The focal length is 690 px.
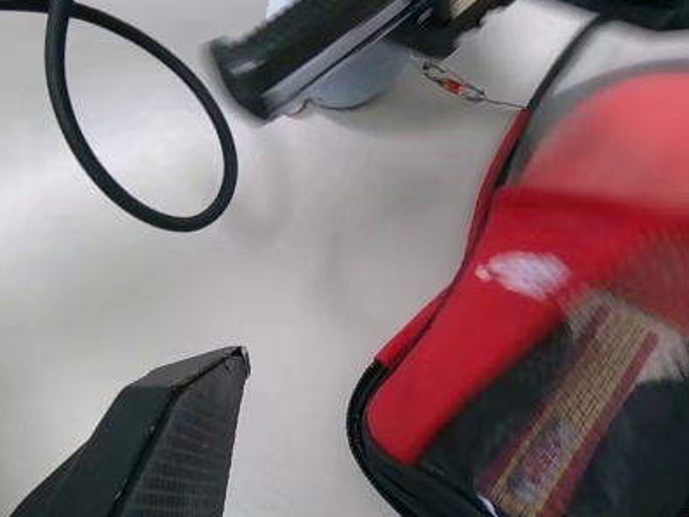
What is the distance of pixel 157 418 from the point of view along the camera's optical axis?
0.074 m

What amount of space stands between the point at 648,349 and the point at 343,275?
12.6 cm

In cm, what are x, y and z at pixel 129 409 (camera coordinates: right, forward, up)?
(-2.4, 7.7, -1.7)

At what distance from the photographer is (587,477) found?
231mm

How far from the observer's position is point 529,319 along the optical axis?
25.8 centimetres

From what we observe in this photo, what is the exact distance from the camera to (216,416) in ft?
0.301

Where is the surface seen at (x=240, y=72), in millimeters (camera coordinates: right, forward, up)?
(-19, 131, 35)

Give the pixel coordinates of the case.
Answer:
(531, 268)

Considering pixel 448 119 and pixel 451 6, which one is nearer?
pixel 451 6

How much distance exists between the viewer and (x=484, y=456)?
9.32 inches

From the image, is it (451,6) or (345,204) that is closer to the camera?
(451,6)

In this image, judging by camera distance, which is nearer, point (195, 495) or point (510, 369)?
point (195, 495)

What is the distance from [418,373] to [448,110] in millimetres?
144

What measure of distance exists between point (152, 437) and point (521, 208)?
23.3cm

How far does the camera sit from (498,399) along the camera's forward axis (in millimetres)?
246

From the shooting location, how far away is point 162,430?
0.073 m

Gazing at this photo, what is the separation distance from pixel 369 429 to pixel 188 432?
0.560ft

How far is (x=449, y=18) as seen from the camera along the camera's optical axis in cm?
15.8
